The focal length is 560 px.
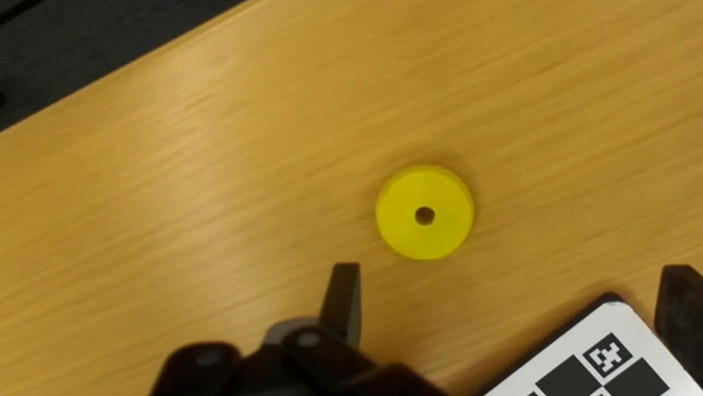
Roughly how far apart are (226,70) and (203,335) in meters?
0.112

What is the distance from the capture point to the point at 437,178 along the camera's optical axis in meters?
0.197

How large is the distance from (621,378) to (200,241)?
0.180 meters

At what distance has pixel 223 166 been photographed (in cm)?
22.0

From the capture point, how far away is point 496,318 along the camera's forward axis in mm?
224

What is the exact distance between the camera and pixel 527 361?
219 mm

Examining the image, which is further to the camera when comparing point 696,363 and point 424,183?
point 424,183

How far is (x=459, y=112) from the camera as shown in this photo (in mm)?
203

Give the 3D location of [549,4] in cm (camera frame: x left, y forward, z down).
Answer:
(-6.9, 18.8, -6.7)

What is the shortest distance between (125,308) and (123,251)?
2.6 centimetres

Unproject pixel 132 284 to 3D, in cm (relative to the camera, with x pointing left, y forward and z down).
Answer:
(9.0, 24.0, 3.6)

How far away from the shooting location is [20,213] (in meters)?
0.237

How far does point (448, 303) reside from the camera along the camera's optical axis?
22.5cm

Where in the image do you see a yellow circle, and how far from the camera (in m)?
(405, 213), 0.203 m

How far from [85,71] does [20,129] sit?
1006 millimetres

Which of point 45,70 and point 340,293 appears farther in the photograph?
point 45,70

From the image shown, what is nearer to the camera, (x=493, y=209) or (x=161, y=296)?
(x=493, y=209)

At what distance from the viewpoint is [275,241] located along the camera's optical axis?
22.7 cm
